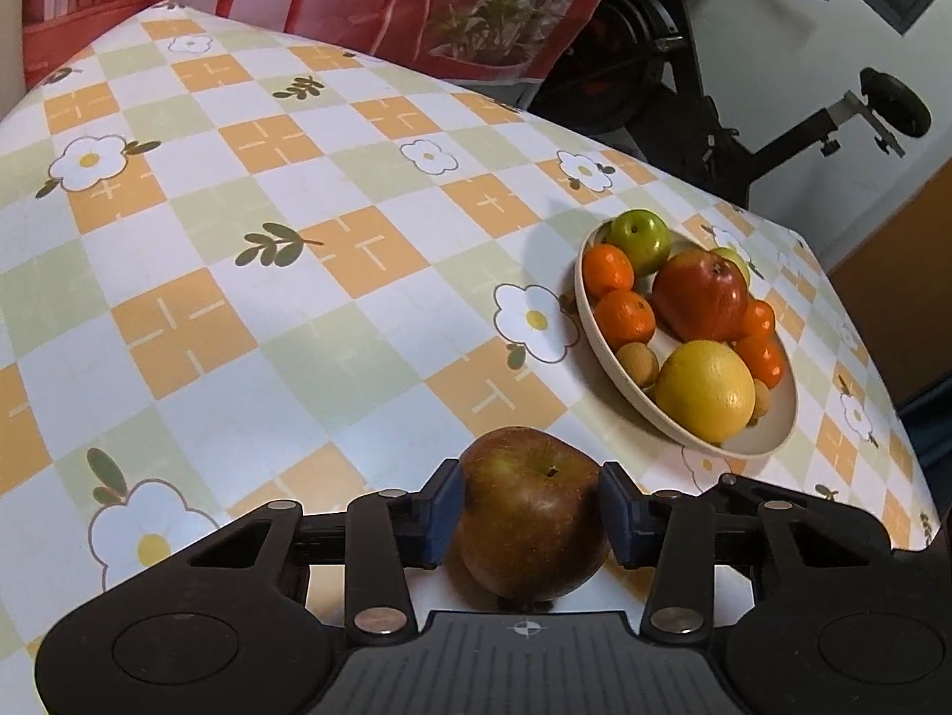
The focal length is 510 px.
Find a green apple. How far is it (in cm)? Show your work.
Location: (640, 238)
Edge pixels: (617, 217), (664, 262)
Size in the image = sqrt((664 - 617)**2 + (262 - 217)**2) = 65 px
Real size ~ 4.4 cm
Depth = focal length * real size / size in the image = 510 * 4.4 / 65 = 34.5 cm
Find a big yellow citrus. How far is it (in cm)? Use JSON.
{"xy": [705, 390], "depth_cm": 25.6}
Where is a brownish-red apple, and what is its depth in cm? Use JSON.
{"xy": [532, 518], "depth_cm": 14.6}
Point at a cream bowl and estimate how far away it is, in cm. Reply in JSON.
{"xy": [606, 336], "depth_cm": 28.7}
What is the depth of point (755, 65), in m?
1.201
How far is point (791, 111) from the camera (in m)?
1.198
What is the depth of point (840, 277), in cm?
84.0
